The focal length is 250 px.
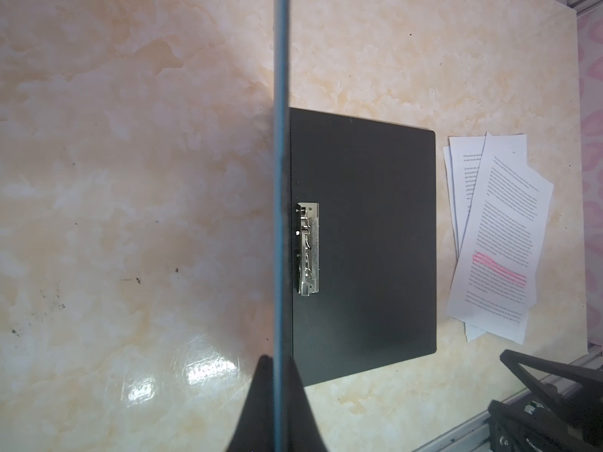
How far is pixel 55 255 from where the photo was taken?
0.193 meters

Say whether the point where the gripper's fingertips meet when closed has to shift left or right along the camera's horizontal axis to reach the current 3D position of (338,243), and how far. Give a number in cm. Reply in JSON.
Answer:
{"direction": "right", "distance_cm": 5.5}

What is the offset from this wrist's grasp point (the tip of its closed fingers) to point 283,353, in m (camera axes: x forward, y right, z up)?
(0.035, 0.001, -0.010)

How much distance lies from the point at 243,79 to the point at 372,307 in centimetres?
30.1

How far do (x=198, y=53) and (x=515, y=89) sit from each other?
1.834ft

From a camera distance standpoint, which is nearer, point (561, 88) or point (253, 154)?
point (253, 154)

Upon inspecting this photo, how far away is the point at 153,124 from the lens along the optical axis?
0.748 ft

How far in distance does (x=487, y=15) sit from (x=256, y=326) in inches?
23.70

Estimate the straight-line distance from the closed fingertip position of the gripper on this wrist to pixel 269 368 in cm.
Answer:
1.0

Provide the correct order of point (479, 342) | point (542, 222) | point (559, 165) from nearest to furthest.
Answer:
point (479, 342)
point (542, 222)
point (559, 165)

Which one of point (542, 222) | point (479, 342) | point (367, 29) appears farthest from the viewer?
point (542, 222)

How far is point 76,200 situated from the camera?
200 millimetres

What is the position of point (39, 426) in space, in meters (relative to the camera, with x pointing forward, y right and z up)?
(0.187, -0.218, -0.156)

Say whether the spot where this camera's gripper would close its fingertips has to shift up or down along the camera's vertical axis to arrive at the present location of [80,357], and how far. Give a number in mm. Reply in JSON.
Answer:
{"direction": "down", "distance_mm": 56}

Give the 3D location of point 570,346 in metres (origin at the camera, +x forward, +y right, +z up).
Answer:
(0.597, 0.559, -0.236)

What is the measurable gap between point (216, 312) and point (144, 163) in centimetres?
15.4

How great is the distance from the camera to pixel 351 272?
12.82 inches

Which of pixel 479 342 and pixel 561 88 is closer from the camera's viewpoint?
pixel 479 342

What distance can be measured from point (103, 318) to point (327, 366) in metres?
0.245

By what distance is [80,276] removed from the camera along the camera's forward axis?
20.1 cm

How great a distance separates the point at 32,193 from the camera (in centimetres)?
18.6

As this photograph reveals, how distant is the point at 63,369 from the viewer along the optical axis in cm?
19.5

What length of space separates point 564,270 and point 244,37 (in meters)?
0.734

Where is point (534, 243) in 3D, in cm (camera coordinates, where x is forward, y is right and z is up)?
(52.5, 43.2, -3.0)

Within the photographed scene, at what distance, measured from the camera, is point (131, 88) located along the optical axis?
0.219 meters

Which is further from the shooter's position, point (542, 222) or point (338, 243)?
point (542, 222)

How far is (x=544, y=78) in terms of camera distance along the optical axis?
0.552 m
